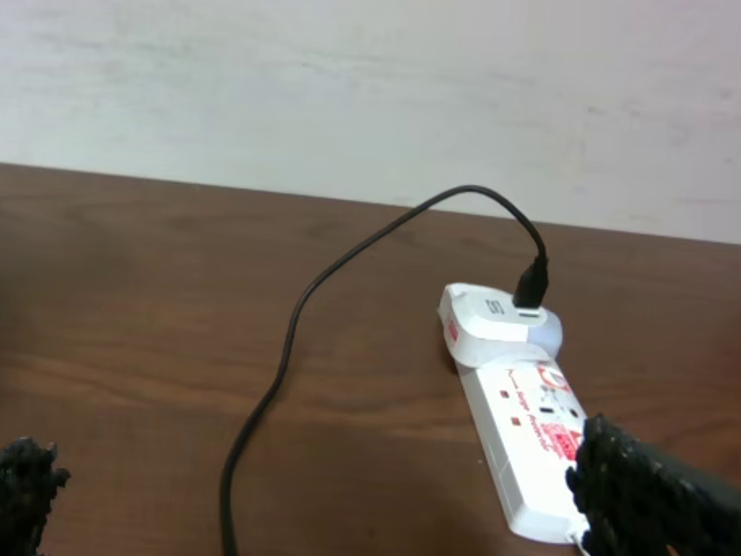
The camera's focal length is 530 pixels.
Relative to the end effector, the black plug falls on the right.
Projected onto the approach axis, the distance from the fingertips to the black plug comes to 0.269m.
